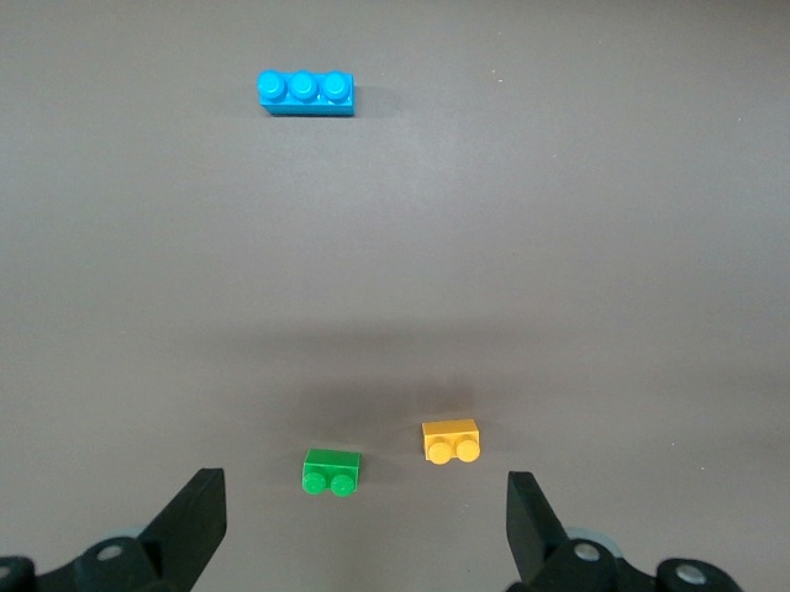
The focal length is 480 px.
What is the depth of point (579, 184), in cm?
53.9
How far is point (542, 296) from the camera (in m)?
0.557
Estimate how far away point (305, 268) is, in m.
0.545
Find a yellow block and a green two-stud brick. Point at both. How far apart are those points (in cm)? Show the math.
Yellow block: pixel (451, 439), depth: about 54.1 cm
Green two-stud brick: pixel (331, 471), depth: about 53.9 cm
Difference in the image plane: about 14.0 cm
Depth difference = 54.1 - 53.9 = 0.2 cm
Straight-line distance = sqrt(difference in the image plane^2 + depth difference^2) = sqrt(14.0^2 + 0.2^2) = 14.0 cm
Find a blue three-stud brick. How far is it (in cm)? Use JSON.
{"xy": [305, 93], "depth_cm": 47.2}
